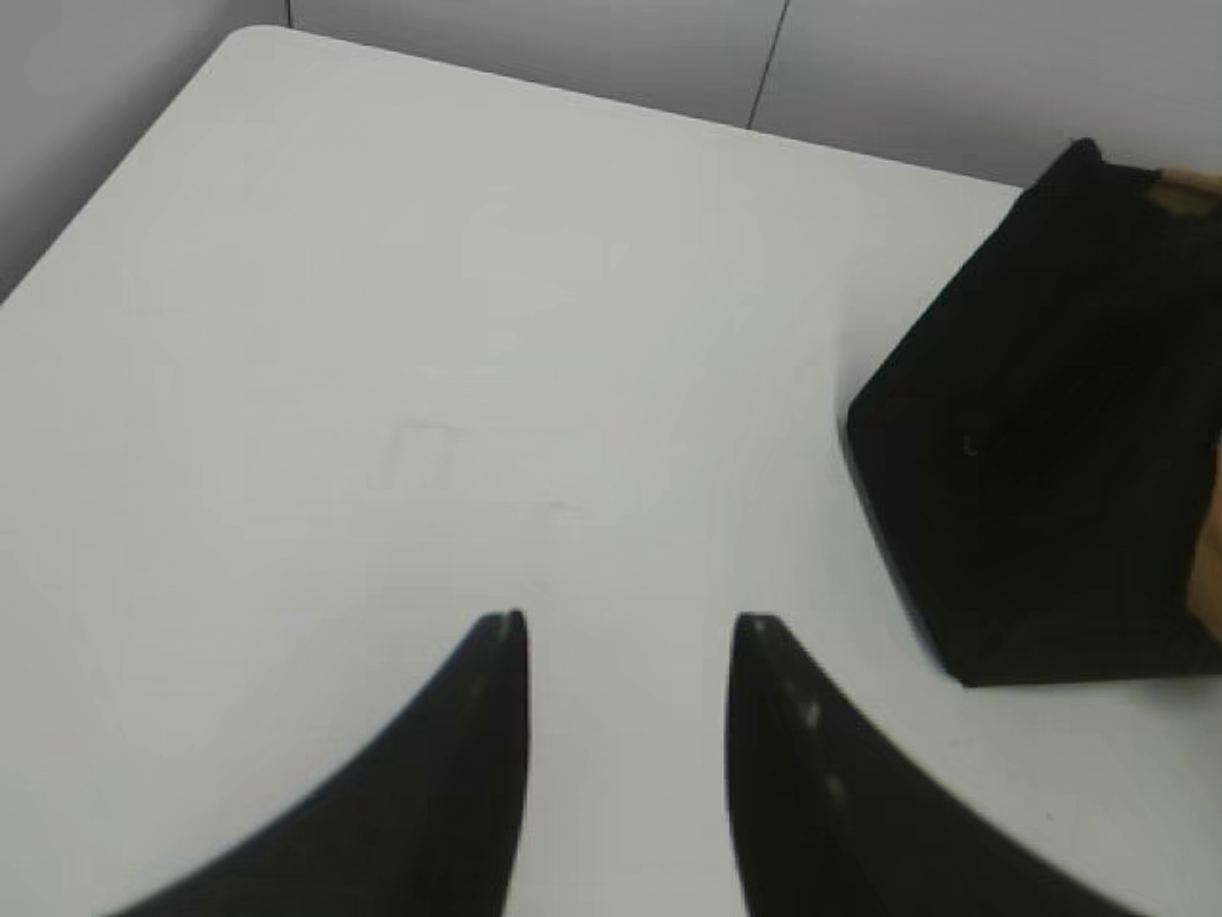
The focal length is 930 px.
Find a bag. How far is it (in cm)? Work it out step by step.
Location: (1033, 434)
Opposite edges: (1033, 186), (1033, 681)
Apparent span = 681 - 186 = 495 px
Real span ~ 19.3 cm
Distance from the camera = focal length * real span / apparent span = 930 * 19.3 / 495 = 36.3 cm
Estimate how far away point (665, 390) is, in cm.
45.4
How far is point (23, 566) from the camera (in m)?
0.331
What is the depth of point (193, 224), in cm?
46.8
